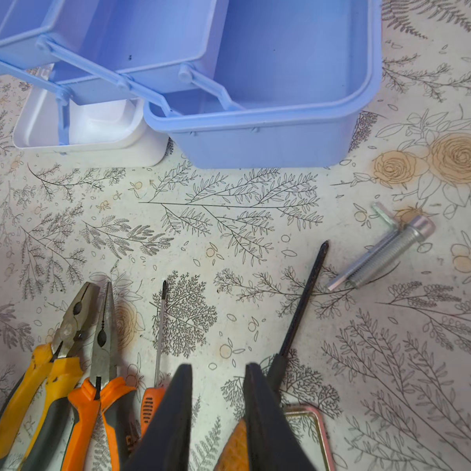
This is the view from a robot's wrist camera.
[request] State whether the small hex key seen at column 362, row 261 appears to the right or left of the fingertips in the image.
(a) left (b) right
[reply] b
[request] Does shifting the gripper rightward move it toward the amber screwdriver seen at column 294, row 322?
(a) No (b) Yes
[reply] b
